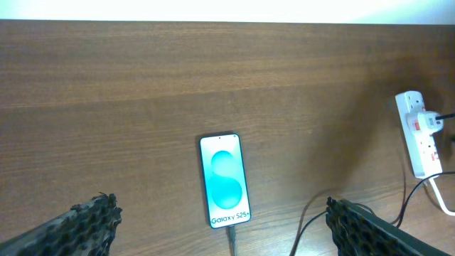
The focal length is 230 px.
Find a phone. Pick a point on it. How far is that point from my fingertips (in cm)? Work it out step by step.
Where the fingertips would meet: pixel (225, 210), depth ≈ 9.5 cm
Phone: pixel (222, 159), depth ≈ 41.4 cm
Forward = object depth − fingertip depth = 41.4 − 9.5 = 31.9 cm
Right of the fingertips ≈ -1.0 cm
Down from the fingertips ≈ 2.2 cm
Total distance = √(forward² + right² + down²) = √(31.9² + (-1.0)² + 2.2²) = 32.0 cm
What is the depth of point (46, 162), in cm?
35.0
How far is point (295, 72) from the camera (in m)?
0.502
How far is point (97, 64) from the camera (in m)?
0.394
